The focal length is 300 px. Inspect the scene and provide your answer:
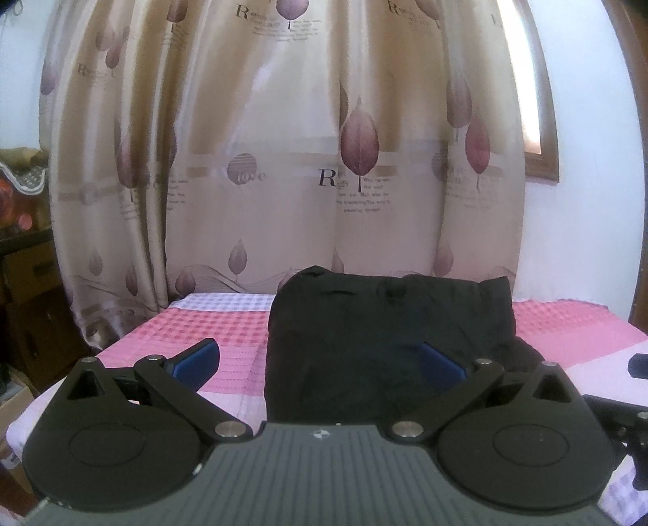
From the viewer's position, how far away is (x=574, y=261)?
25.13 inches

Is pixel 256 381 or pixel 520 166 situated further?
pixel 520 166

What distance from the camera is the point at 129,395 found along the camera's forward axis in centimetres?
7.8

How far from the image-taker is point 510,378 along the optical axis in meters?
0.078

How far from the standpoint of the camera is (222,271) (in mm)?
772

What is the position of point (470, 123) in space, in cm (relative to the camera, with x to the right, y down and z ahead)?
(32.3, -31.3, 54.0)

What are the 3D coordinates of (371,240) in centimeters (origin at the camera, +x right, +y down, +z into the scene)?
(11.8, -6.3, 68.4)

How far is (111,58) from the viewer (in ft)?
1.950

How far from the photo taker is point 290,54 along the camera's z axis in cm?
60.4

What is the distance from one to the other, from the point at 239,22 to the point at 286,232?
0.582 meters

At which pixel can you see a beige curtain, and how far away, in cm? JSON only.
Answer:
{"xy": [284, 162], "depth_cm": 67.9}

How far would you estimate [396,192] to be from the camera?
0.648 meters

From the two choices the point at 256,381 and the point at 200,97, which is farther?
the point at 200,97

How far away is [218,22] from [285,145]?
39.5cm

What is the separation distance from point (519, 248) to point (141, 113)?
1037 mm

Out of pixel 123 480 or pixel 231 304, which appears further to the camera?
pixel 231 304

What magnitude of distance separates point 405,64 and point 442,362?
2.282ft

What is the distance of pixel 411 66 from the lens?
0.562 meters

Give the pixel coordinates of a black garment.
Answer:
(384,336)
